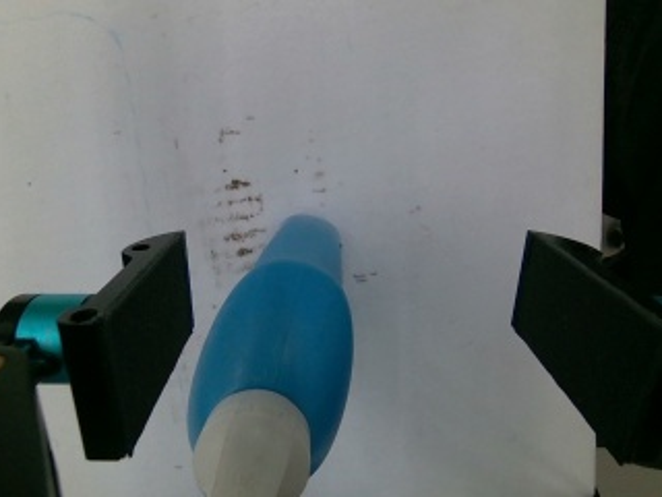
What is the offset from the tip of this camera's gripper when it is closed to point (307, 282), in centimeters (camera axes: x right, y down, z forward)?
(-1.4, 0.5, 5.1)

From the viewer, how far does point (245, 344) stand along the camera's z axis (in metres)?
0.15

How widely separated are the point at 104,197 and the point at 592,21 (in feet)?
1.09

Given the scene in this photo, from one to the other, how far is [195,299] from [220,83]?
146 mm

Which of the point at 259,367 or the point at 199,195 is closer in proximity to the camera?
the point at 259,367

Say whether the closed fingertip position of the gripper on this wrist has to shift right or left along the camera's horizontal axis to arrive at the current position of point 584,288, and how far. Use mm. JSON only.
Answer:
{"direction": "right", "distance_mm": 43}

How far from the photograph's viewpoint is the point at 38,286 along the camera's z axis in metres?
0.31

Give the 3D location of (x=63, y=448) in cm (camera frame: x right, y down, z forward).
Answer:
(-20.4, 15.2, 33.1)

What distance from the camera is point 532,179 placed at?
30.0 centimetres

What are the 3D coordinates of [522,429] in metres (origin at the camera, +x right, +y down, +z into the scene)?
(0.140, 0.133, 0.334)

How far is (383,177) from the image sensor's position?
0.30 metres

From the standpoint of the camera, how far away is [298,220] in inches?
11.22

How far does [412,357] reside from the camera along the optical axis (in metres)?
0.32

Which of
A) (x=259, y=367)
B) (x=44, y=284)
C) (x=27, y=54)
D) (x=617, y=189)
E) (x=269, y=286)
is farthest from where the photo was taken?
(x=617, y=189)

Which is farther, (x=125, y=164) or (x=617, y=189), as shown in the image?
(x=617, y=189)

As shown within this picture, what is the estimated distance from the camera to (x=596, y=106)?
0.960 feet

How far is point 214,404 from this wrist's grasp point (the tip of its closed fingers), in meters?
0.06

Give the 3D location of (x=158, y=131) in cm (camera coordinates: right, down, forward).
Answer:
(-11.4, -7.7, 29.0)

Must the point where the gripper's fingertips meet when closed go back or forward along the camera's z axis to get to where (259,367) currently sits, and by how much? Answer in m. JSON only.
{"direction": "forward", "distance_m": 0.025}

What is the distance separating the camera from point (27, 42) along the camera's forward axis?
0.915 ft

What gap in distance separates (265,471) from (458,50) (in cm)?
26.6

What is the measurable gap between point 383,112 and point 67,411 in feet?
1.03

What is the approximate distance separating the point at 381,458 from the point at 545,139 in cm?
25.2

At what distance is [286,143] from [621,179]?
0.898 ft

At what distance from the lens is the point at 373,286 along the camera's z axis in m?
0.31

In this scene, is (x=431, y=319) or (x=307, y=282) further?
(x=431, y=319)

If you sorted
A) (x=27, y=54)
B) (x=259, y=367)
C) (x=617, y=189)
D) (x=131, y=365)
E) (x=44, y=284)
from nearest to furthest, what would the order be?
(x=131, y=365) < (x=259, y=367) < (x=27, y=54) < (x=44, y=284) < (x=617, y=189)
